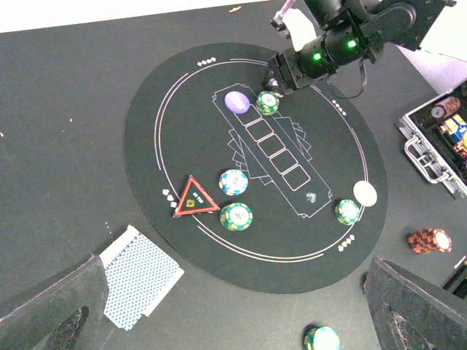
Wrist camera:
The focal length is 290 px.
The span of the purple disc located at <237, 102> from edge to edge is 0.05m.
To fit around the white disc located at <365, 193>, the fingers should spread 0.05m.
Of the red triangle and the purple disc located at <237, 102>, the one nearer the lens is the red triangle.
